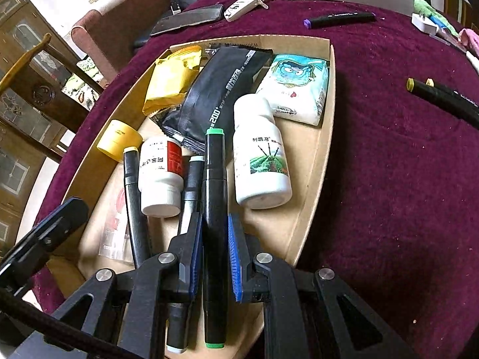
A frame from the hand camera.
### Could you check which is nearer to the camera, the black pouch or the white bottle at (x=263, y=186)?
the white bottle

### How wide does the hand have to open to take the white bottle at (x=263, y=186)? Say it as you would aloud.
thirty-two millimetres

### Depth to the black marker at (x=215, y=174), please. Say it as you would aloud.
one hundred twenty-eight millimetres

